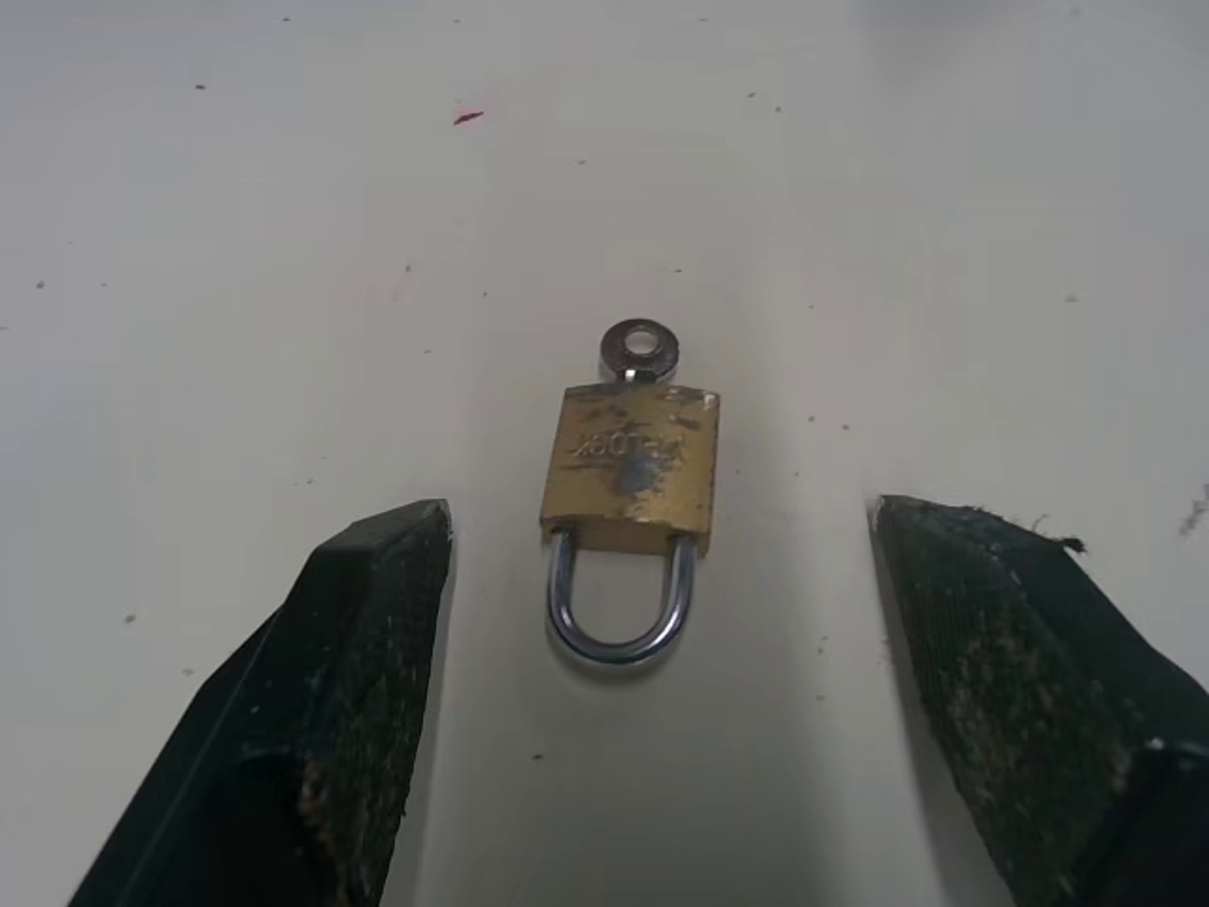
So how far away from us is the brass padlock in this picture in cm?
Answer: about 10.0 centimetres
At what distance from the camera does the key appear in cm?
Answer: about 11.8 centimetres
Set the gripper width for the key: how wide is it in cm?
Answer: about 1.2 centimetres
